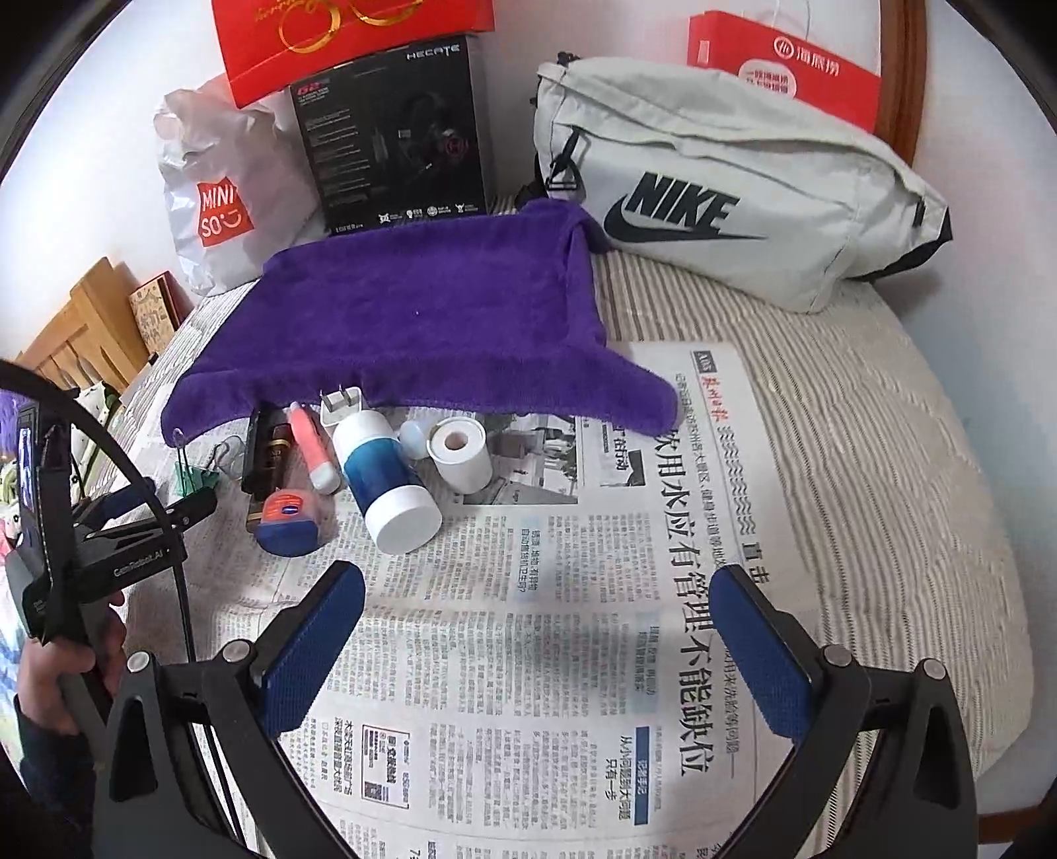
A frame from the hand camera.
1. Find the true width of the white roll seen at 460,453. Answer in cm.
2.7
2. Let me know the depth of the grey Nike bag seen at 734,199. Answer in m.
0.247
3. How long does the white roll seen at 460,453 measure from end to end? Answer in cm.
4.1
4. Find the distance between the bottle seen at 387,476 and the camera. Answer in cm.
18.3
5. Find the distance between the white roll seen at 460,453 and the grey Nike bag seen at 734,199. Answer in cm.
28.1
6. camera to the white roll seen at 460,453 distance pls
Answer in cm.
19.4
